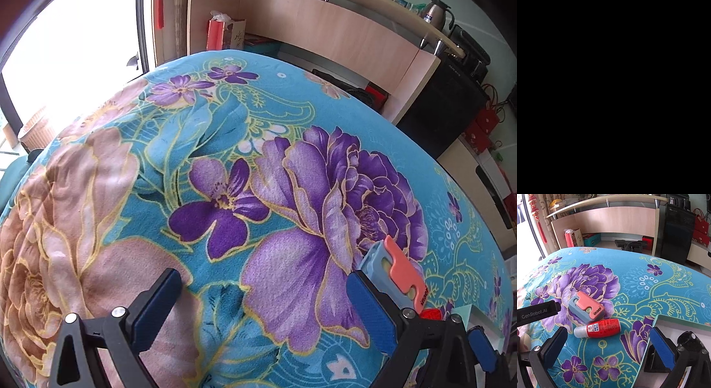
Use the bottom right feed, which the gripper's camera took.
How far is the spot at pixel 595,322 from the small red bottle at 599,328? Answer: Best guess: 15 mm.
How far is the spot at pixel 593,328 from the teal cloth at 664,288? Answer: Best guess: 172 mm.
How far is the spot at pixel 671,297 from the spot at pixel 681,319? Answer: Best guess: 71 mm.
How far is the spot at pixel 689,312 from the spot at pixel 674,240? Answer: Best guess: 1055 mm.
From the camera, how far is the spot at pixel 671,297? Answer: I'd say 188 mm.
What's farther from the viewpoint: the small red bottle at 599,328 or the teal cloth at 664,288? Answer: Looks like the teal cloth.
